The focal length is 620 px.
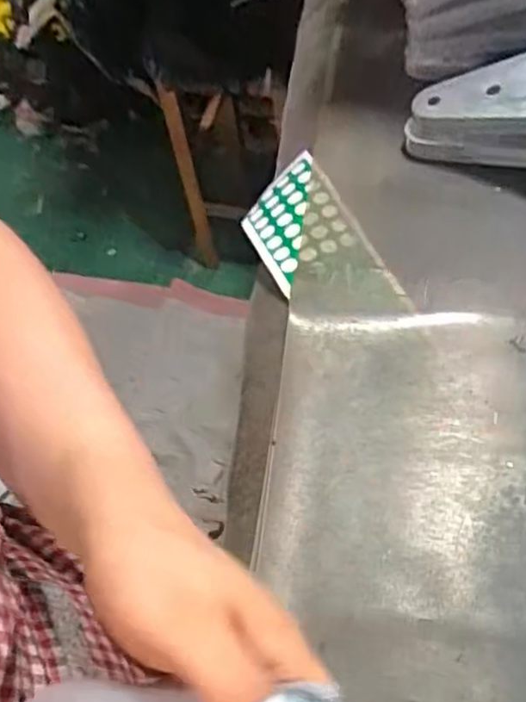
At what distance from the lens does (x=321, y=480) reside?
1.001ft

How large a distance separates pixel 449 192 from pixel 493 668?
0.984 ft

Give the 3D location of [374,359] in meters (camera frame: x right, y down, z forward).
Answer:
(0.062, 0.007, 0.345)

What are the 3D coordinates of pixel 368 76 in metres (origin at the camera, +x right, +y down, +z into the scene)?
(0.092, -0.200, 0.563)

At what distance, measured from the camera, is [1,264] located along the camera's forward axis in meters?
0.31

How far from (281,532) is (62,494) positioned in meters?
0.10

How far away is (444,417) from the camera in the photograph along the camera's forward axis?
31.7 centimetres

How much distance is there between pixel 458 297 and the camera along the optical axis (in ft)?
1.19

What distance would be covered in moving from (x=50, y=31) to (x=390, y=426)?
1.71 meters

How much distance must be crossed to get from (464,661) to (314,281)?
23.0 cm

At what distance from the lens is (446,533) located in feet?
0.91

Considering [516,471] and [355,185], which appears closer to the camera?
[516,471]

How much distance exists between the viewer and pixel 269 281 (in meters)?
0.41

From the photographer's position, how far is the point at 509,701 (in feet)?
0.73

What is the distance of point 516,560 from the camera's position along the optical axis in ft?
0.86

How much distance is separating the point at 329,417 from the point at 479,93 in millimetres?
234

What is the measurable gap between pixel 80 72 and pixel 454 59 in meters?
1.47

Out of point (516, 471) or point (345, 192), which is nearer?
point (516, 471)

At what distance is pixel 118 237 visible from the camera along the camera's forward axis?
1.63 metres

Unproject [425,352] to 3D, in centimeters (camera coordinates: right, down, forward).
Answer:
(8.9, 0.2, 34.2)
